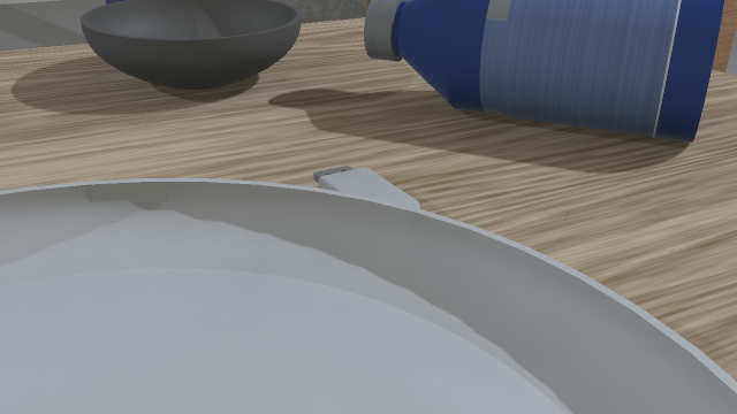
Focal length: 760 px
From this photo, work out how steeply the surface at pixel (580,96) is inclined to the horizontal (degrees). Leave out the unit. 69
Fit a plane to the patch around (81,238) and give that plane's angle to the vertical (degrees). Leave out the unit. 60
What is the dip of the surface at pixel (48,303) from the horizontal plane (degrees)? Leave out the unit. 0
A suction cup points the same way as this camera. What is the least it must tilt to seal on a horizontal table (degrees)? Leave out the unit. 64
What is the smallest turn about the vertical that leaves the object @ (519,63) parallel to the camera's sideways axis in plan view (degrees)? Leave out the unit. 22
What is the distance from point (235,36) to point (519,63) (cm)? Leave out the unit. 12.6
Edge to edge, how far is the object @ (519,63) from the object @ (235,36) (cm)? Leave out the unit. 3.9
